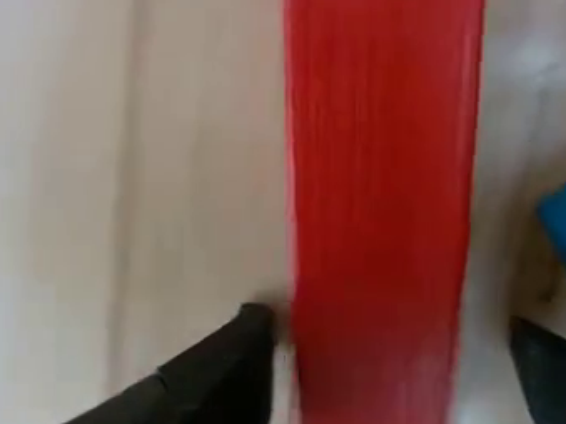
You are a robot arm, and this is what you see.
Operator: What's the distance to the red bar at (378, 179) from the camera position? I need it in cm. Answer in JSON.
Robot: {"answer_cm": 8.2}
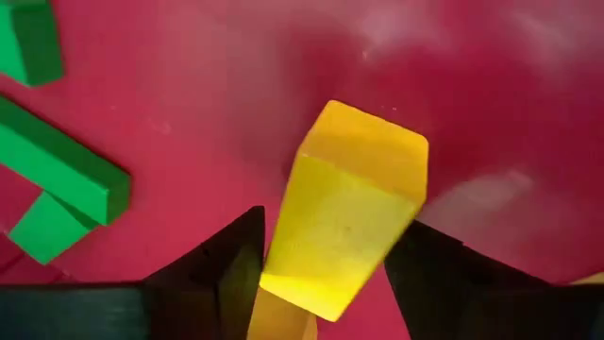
Operator: What's the distance to the yellow plastic bar block at (344, 212) from the camera position? I need it in cm. Answer in JSON.
Robot: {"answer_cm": 7.6}
